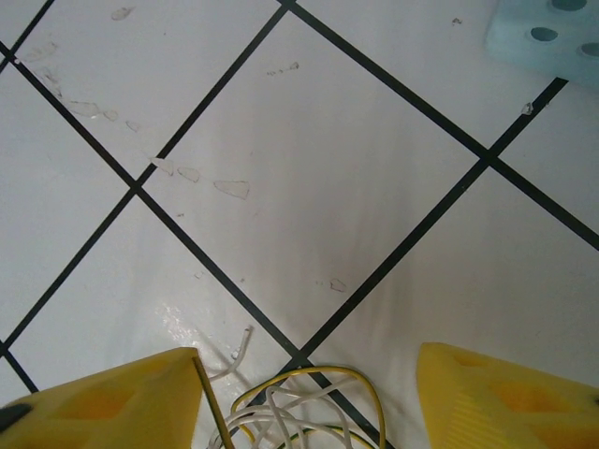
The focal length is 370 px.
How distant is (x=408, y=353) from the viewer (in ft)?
0.431

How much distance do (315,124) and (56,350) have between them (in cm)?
15.0

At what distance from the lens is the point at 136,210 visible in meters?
0.159

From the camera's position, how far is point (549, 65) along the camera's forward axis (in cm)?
12.0

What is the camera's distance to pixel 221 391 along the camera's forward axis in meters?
0.146

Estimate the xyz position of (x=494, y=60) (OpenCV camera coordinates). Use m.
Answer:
(0.070, -0.060, 0.131)

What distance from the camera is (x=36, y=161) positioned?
0.173 metres

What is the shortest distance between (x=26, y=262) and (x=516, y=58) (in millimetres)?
218

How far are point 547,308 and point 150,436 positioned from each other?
124 mm

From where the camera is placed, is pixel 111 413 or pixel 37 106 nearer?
pixel 111 413

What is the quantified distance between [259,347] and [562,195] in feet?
0.395

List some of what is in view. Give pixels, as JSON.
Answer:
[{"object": "cables", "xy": [282, 410]}]

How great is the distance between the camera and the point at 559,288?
122 mm

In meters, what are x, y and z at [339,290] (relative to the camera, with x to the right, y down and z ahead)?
(0.015, 0.023, 0.138)

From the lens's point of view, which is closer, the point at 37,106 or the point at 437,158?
the point at 437,158

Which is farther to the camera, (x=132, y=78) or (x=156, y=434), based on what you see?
(x=132, y=78)

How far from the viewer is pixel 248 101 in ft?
0.494

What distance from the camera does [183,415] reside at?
0.272 ft
